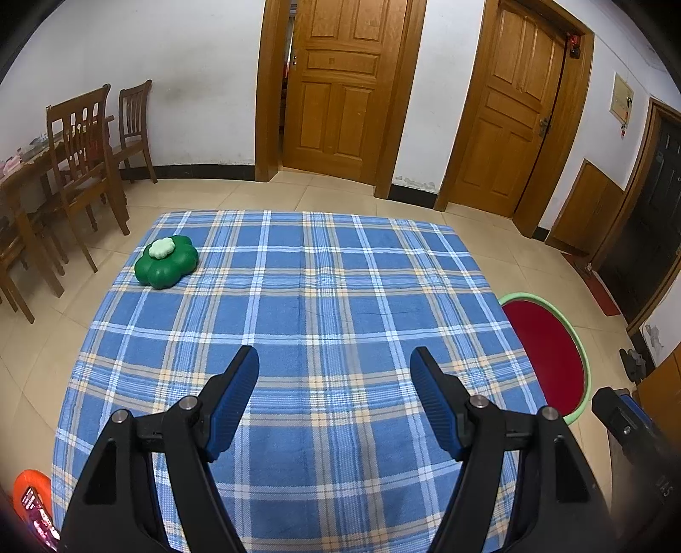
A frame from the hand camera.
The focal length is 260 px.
the depth at pixel (x=377, y=149)? Use inches.
68.6 inches from the camera.
the depth at pixel (x=513, y=219)? Use inches.
77.6 inches from the camera.
the depth at pixel (x=404, y=223)? Use inches.
18.2 inches from the camera.
the depth at pixel (x=293, y=351)? Use inches.
9.9 inches from the camera.
the depth at pixel (x=421, y=276)? Use inches.
14.0 inches from the camera.
the depth at pixel (x=333, y=478)? Use inches.
6.6 inches from the camera.
